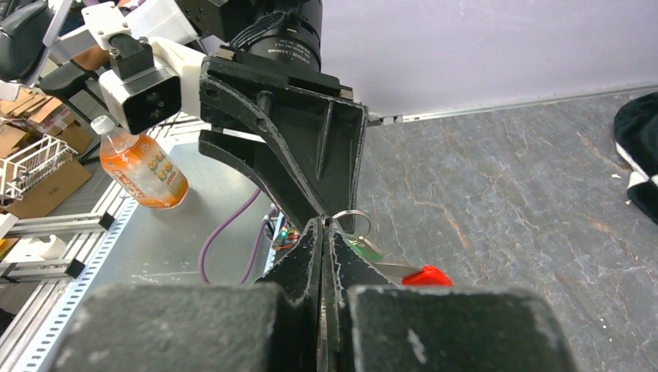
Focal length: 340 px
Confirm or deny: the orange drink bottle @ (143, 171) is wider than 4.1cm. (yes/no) Yes
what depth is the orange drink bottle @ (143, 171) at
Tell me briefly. The depth of the orange drink bottle @ (143, 171) is 58.7cm.
